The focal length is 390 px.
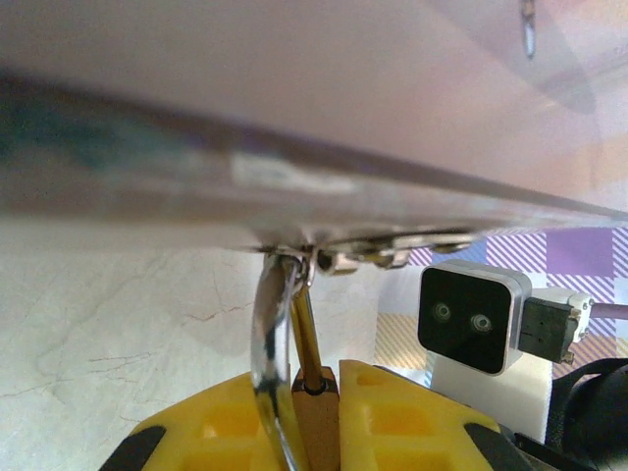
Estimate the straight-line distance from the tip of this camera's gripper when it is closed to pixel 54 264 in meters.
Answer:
0.099

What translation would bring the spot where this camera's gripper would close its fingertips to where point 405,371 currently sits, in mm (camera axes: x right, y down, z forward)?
(161, 189, 547)

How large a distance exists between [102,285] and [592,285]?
66.7 centimetres

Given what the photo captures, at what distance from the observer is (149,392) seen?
0.568 ft

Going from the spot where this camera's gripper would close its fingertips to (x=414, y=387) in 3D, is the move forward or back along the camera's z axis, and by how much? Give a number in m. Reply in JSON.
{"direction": "back", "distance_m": 0.018}

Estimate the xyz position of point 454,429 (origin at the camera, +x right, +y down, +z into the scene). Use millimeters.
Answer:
(24, 31, 61)

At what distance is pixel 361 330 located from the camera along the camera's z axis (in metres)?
0.536

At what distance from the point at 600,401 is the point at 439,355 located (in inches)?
3.58

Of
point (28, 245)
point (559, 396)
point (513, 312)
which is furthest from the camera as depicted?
point (559, 396)

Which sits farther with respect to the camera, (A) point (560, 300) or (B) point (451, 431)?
(A) point (560, 300)

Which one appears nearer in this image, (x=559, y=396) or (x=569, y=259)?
(x=559, y=396)

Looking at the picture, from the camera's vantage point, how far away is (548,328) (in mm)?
154

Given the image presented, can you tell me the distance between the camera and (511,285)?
15.5 cm

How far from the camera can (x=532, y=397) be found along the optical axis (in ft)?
0.539

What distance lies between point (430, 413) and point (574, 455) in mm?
183

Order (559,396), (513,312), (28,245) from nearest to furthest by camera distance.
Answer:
(28,245) < (513,312) < (559,396)

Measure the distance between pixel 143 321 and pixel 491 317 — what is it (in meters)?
0.149

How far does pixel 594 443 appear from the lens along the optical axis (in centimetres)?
18.9

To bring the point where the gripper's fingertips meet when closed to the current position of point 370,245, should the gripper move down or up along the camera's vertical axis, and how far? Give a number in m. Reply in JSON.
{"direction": "up", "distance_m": 0.034}

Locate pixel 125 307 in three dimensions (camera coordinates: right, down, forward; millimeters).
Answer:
(-76, 29, 159)

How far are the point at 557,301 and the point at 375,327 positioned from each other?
0.475 meters

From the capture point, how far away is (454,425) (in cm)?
6.2

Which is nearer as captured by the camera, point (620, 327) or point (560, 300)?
point (560, 300)

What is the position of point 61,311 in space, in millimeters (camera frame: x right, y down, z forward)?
(-86, 26, 133)

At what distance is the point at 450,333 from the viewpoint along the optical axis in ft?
0.563

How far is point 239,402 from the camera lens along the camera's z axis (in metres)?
0.071

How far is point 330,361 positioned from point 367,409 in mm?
358
